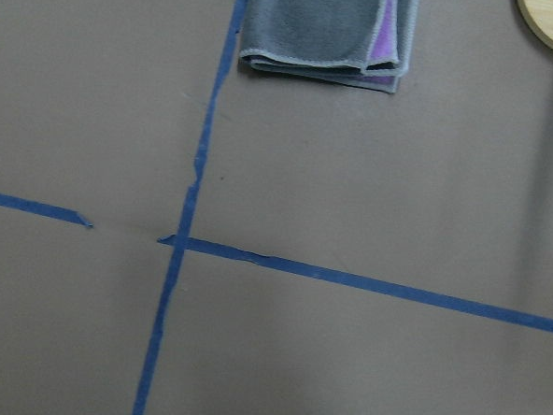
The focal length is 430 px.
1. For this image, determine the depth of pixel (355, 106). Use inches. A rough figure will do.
14 in
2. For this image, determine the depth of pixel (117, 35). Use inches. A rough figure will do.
14 in
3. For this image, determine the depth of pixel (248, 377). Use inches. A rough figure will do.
14 in
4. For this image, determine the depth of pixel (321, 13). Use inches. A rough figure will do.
14 in
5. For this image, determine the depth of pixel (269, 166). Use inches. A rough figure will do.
14 in
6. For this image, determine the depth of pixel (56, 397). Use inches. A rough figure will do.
14 in
